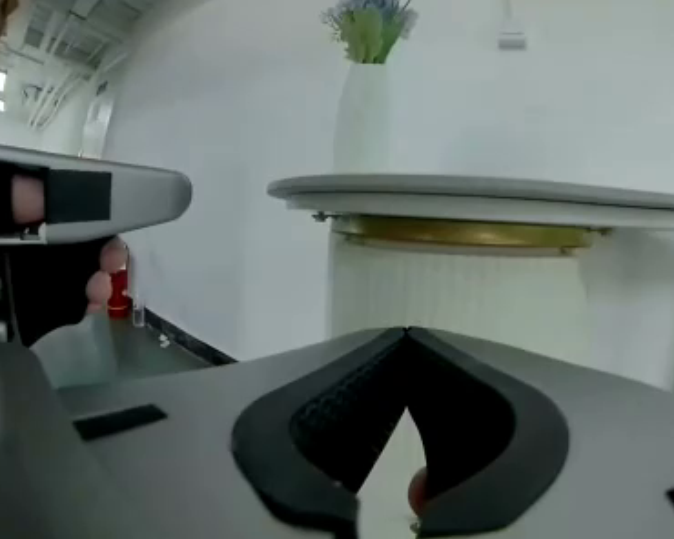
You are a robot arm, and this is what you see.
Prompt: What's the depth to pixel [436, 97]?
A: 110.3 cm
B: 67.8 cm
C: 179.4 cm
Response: B

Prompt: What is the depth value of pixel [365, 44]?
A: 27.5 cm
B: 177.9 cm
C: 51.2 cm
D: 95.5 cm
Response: A

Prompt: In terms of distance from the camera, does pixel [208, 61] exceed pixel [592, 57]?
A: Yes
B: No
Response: A

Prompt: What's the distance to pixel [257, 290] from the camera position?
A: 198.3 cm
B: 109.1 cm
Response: B

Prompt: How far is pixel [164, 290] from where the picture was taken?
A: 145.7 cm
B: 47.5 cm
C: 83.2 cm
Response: A

